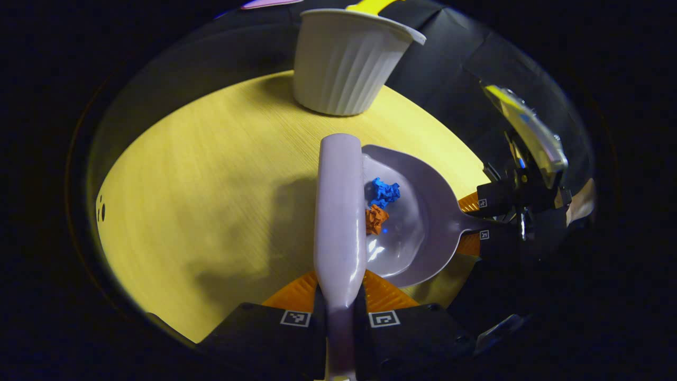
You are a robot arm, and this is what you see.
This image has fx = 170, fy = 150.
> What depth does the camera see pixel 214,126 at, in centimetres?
23.8 cm from the camera.
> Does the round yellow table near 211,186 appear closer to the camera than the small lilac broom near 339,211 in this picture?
No.
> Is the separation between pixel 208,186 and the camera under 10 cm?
No.
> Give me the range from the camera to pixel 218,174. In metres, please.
It's roughly 0.207 m from the lens.
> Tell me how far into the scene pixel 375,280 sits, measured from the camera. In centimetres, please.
Around 11.0 cm.
